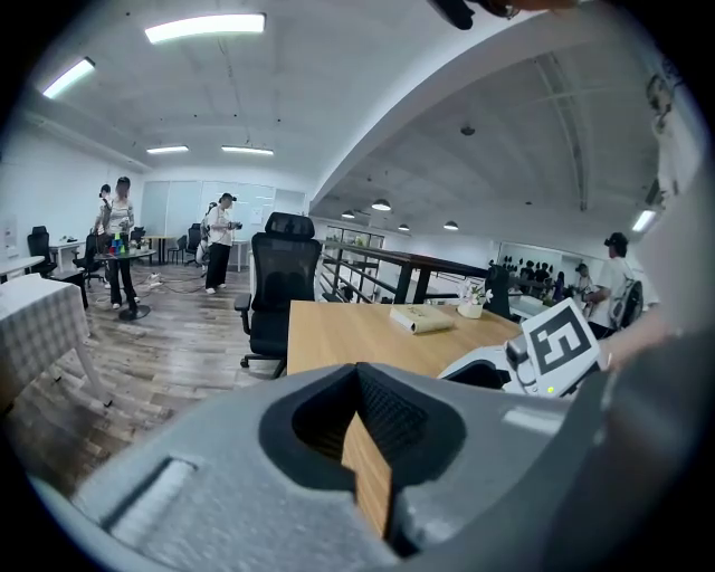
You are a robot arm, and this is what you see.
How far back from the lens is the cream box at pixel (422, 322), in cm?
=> The photo places the cream box at pixel (422, 322) at a depth of 55.6 cm.
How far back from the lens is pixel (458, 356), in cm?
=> The photo places pixel (458, 356) at a depth of 43.0 cm.
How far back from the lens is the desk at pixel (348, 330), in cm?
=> The photo places the desk at pixel (348, 330) at a depth of 51.3 cm.
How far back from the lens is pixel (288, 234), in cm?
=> The photo places pixel (288, 234) at a depth of 116.9 cm.
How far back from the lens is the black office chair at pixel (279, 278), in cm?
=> The photo places the black office chair at pixel (279, 278) at a depth of 119.4 cm.
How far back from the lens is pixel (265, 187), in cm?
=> The photo places pixel (265, 187) at a depth of 409.1 cm.
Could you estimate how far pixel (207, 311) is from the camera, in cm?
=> From the lens, pixel (207, 311) is about 175.2 cm away.
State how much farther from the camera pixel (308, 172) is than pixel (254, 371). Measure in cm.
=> Along the optical axis, pixel (308, 172) lies beyond pixel (254, 371) by 326.0 cm.
